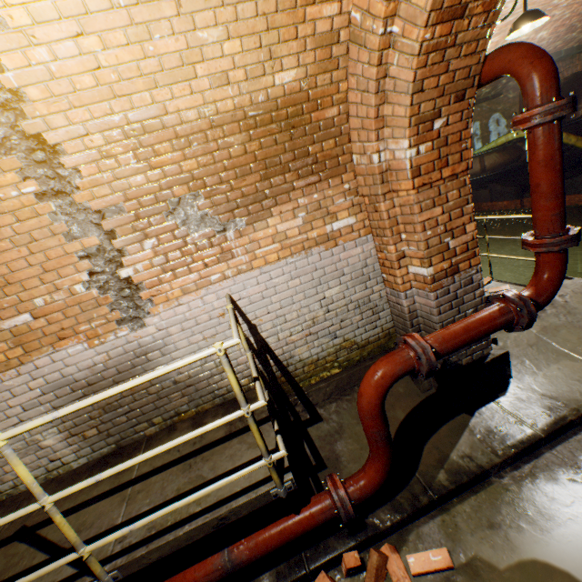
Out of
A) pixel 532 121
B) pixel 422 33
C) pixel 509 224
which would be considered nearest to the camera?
pixel 422 33

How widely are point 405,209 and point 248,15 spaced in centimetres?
206

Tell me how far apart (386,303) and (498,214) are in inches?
646

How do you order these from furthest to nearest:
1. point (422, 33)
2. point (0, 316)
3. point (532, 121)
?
point (0, 316), point (532, 121), point (422, 33)

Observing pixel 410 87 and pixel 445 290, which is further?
pixel 445 290

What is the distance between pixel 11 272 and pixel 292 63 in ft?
10.0

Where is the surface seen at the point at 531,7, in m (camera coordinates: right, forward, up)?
(4.79, 5.80, 5.64)

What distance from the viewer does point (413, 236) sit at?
3.00m

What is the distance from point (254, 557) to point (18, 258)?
321 centimetres

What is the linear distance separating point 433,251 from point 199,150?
2.46 metres

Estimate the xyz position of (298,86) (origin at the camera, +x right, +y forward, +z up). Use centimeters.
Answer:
(7, 261, 183)

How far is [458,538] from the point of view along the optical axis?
93.6 inches

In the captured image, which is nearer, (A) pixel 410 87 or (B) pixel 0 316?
(A) pixel 410 87

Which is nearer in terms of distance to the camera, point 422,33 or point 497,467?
point 422,33

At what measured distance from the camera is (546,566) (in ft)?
6.82

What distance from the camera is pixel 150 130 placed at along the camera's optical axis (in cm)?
240

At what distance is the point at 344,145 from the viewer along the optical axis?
3.07 metres

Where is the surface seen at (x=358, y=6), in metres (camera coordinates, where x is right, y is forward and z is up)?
(0.53, 2.27, 2.22)

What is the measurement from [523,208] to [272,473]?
58.9 feet

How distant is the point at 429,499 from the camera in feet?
8.53

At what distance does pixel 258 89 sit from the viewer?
8.22 feet

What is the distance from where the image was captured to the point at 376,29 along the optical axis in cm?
221

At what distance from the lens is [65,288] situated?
109 inches
